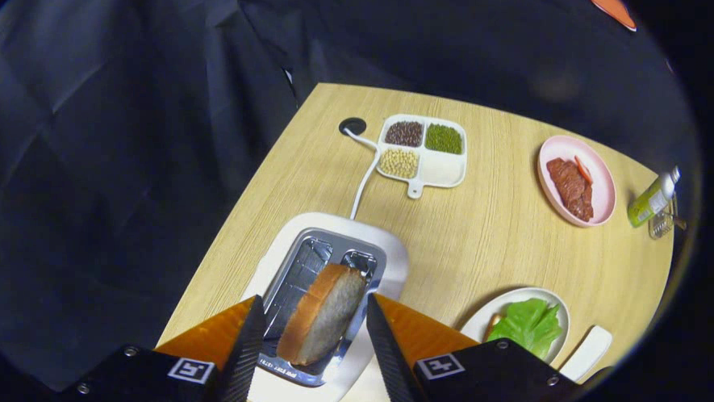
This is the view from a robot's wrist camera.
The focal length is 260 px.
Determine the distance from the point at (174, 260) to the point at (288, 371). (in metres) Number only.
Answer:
0.763
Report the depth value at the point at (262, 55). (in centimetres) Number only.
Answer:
63.7
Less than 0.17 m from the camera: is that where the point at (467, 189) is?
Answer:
no
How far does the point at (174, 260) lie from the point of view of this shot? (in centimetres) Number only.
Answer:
69.8
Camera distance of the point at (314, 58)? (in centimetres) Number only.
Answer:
71.0
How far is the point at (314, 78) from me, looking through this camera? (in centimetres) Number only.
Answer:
77.7
